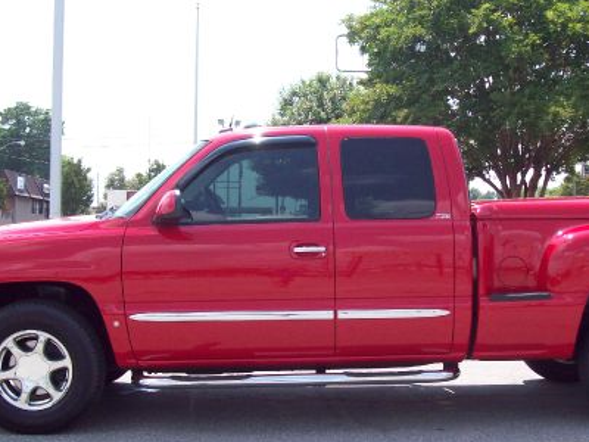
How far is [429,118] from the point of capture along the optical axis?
23255mm

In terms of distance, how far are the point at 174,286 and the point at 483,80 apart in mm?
19918

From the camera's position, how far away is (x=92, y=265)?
5089mm

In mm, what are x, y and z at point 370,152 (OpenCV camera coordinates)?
(515, -463, 5321)

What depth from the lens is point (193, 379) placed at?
5126 millimetres

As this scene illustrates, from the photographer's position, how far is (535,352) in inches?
205

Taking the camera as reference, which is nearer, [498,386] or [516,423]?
[516,423]

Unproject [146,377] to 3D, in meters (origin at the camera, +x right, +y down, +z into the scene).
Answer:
(-0.99, 1.05, 5.30)

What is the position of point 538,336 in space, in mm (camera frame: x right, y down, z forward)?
(1634, 775, 5143)

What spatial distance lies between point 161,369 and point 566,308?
274 centimetres

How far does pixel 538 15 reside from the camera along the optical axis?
22.4 metres

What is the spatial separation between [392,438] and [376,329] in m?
0.73

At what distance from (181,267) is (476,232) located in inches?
76.2

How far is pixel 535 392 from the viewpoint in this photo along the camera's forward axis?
6.32 metres

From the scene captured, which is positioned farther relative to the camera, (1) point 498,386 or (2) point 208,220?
(1) point 498,386

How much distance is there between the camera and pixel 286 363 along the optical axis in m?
5.20

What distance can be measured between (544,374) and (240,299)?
3.09 meters

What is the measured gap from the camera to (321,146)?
17.4 ft

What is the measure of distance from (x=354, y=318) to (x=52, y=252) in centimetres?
197

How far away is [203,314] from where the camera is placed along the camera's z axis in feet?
16.5
